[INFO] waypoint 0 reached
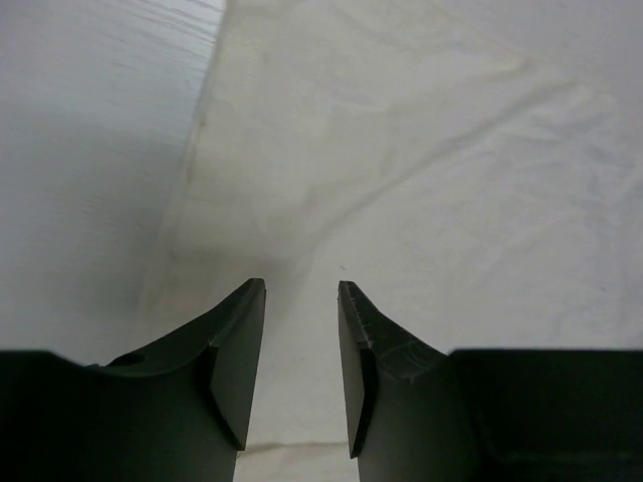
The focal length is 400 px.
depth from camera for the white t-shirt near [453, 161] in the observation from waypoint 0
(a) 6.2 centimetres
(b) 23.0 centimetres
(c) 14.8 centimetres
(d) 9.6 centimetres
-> (b) 23.0 centimetres
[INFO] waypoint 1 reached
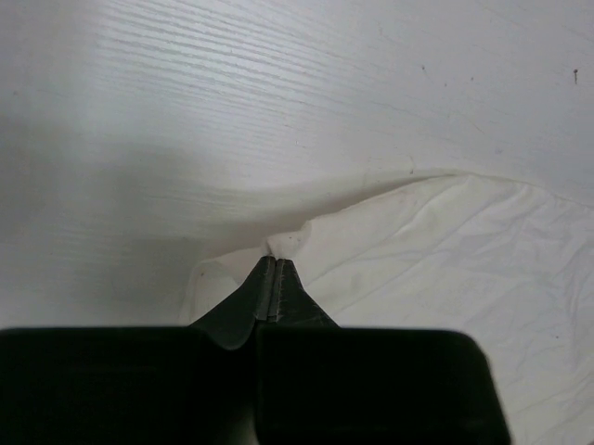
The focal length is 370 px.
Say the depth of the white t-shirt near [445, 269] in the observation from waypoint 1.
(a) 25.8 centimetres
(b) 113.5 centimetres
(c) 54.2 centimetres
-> (a) 25.8 centimetres
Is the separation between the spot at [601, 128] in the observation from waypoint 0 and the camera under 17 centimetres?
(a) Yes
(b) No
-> (b) No
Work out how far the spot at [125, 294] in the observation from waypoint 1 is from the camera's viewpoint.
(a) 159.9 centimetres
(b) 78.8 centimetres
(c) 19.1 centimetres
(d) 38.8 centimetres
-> (c) 19.1 centimetres
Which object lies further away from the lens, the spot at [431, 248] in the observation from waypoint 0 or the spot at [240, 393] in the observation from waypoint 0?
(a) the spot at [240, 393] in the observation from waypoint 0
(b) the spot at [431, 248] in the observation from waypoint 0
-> (b) the spot at [431, 248] in the observation from waypoint 0
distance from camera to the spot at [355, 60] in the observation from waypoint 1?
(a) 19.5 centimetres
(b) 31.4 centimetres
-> (a) 19.5 centimetres
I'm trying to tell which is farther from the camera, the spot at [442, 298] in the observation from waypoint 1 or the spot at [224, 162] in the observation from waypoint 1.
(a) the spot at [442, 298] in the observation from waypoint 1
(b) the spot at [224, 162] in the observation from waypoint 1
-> (a) the spot at [442, 298] in the observation from waypoint 1
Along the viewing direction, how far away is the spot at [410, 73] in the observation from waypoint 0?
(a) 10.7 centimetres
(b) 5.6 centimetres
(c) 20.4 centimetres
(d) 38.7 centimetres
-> (c) 20.4 centimetres
